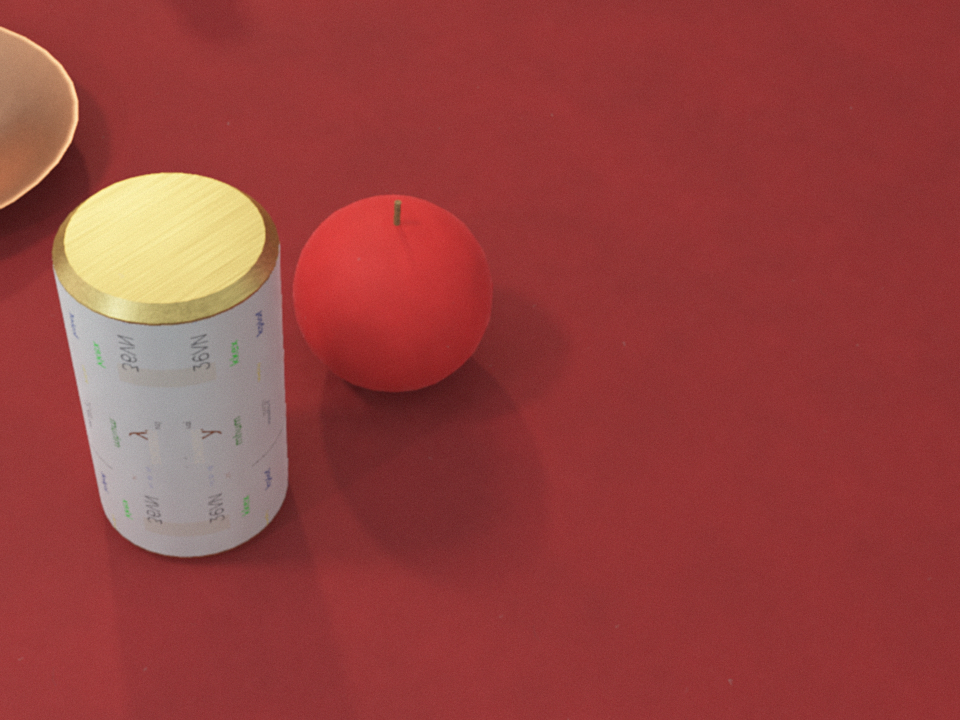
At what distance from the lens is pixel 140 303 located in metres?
0.37

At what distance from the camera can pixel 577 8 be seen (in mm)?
724

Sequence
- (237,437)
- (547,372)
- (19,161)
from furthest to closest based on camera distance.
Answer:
(19,161) > (547,372) > (237,437)

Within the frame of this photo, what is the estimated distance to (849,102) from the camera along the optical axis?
0.68m

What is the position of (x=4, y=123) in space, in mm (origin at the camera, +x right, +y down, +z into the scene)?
(-218, -108, 604)

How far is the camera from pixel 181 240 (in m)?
0.39

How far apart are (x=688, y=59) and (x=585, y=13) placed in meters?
0.07

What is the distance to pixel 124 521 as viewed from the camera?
17.62 inches

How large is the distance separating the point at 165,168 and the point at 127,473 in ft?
0.71

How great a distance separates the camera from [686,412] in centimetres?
52.4

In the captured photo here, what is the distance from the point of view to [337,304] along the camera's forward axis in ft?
1.55

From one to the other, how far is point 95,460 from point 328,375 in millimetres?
111

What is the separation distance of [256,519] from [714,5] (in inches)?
17.06

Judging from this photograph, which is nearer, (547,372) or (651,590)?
(651,590)

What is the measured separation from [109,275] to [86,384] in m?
0.04

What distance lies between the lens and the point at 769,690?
440mm

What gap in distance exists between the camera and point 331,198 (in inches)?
23.47

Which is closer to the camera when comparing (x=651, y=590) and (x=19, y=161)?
(x=651, y=590)

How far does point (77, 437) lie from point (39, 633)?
0.275 ft

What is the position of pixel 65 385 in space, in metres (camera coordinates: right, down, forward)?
(-0.159, 0.010, 0.507)

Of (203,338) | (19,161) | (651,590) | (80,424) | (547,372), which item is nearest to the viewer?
(203,338)

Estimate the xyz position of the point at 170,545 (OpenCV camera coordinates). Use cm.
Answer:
(-10.5, 6.3, 44.7)

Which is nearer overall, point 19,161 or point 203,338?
point 203,338
